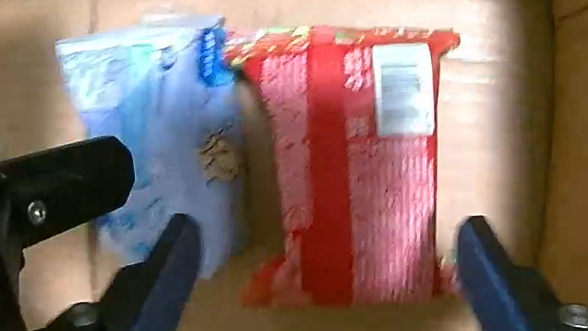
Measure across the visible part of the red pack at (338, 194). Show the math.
Physical size ≈ 10.1 cm
Opposite edges: (336, 306), (343, 28)
Size in the image = √((343 - 336)² + (306 - 28)²) = 278 px
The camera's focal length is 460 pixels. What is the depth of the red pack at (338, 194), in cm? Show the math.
Distance = focal length · physical size / size in the image = 460 · 10.1 / 278 = 16.7 cm
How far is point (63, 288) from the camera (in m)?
0.195
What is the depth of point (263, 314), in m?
0.186
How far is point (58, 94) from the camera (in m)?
0.195
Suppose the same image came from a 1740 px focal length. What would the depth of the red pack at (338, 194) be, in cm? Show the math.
Distance = focal length · physical size / size in the image = 1740 · 10.1 / 278 = 63.2 cm
